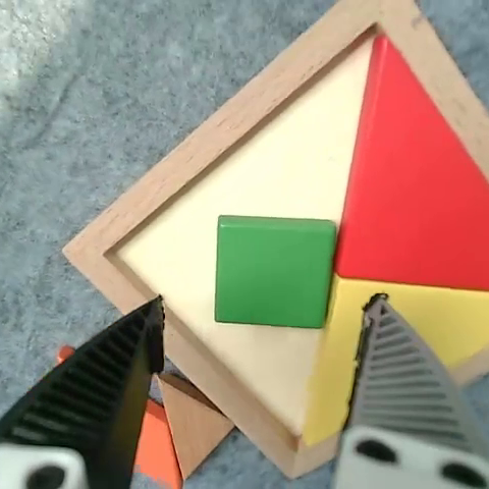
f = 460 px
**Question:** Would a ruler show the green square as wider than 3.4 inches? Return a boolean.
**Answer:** False

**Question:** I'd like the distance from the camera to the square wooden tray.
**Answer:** Roughly 5 inches

